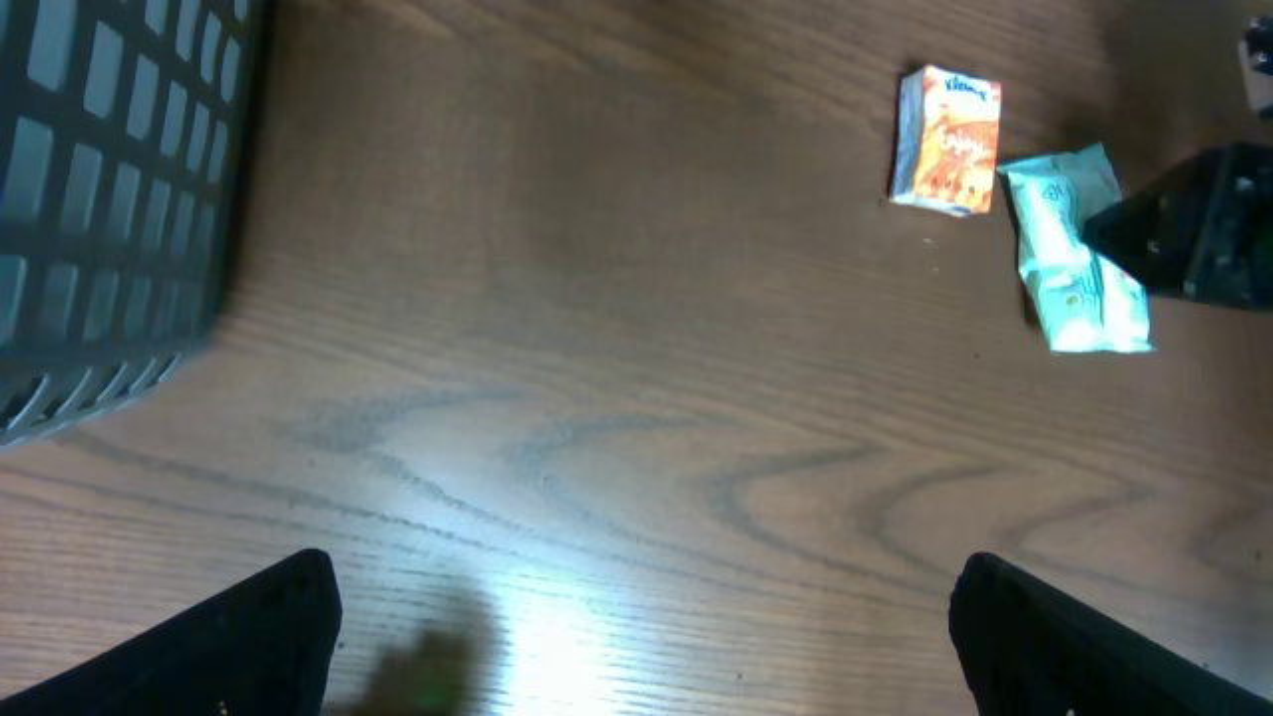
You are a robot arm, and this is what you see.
Does the width of the orange box seen at (951, 102) fall short of 0.024 m? Yes or no? No
Which way in the image, up or down, should the robot move the orange box seen at (951, 102) to put it at the pale-green packet seen at (1089, 299)? Down
For horizontal centring in the photo, must the pale-green packet seen at (1089, 299) travel left or right? Left
